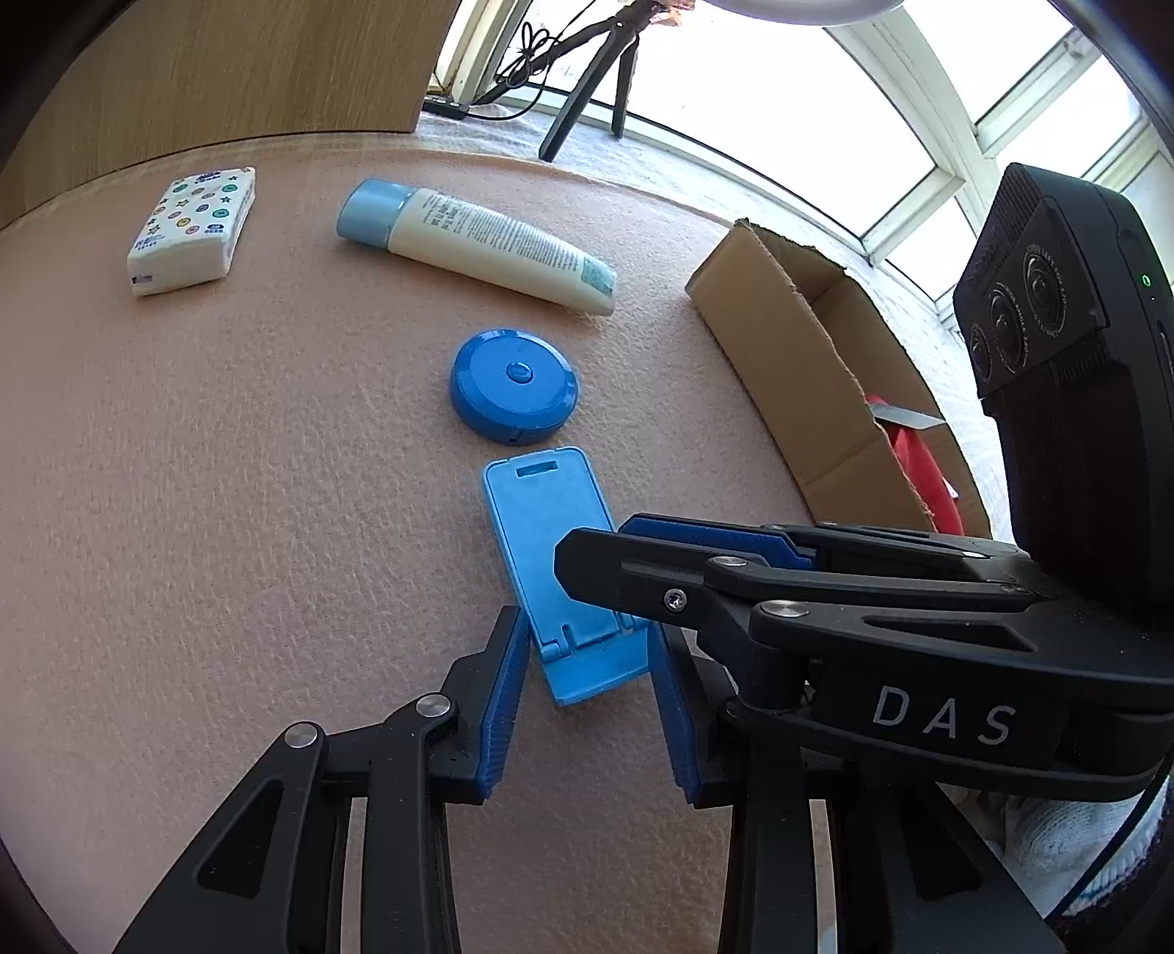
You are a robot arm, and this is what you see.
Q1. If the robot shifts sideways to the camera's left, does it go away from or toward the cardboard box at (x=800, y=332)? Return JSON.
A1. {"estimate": "away from"}

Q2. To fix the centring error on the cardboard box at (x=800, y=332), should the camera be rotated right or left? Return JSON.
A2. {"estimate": "right"}

